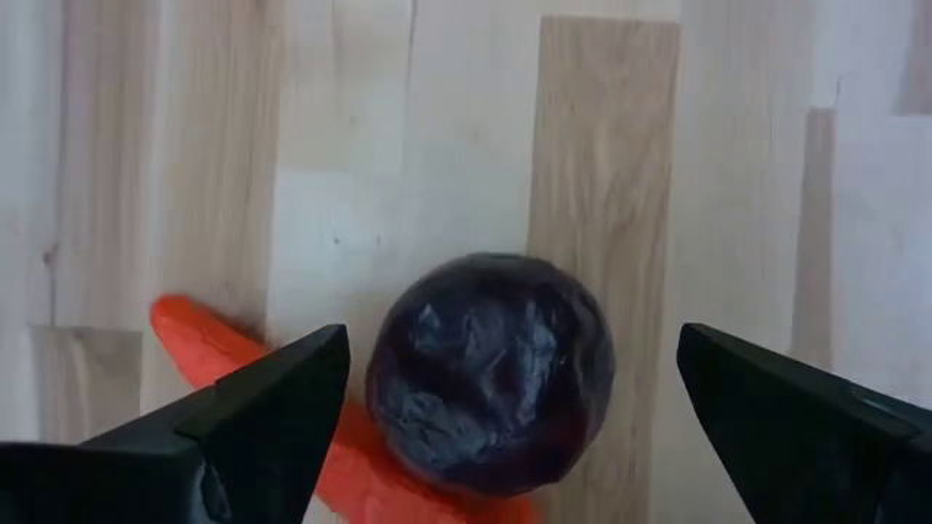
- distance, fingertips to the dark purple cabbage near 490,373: 1.0 cm
